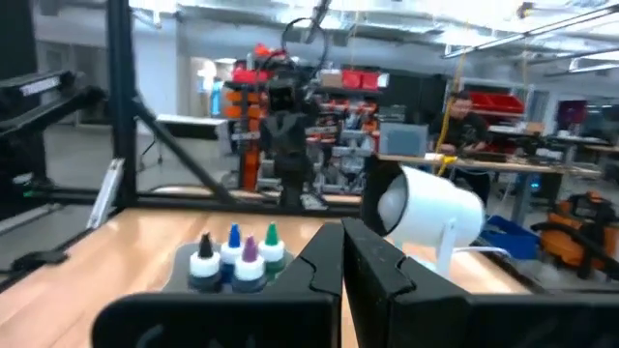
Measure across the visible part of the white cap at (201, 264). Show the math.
Physical size ~ 2.7 cm
Edge pixels: (190, 264), (219, 264)
Apparent size = 219 - 190 = 29 px
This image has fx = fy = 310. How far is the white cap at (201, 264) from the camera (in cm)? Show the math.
Depth = focal length * physical size / apparent size = 310 * 2.7 / 29 = 28.9 cm
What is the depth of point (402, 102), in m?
4.706
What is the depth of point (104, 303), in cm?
37.6
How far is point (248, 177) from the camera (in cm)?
255.7
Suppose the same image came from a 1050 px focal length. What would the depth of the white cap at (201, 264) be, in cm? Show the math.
Depth = focal length * physical size / apparent size = 1050 * 2.7 / 29 = 97.8 cm
